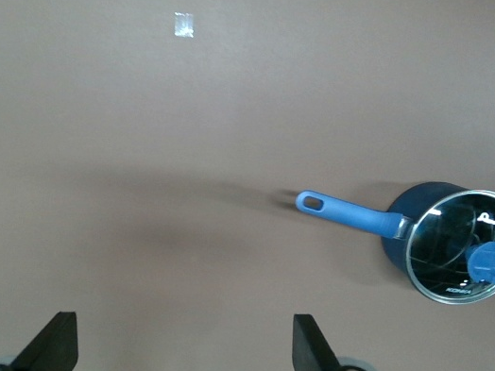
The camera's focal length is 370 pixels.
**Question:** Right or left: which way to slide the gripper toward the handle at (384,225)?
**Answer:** right

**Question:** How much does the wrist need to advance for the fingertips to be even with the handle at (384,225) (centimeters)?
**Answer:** 33.3 cm ahead.

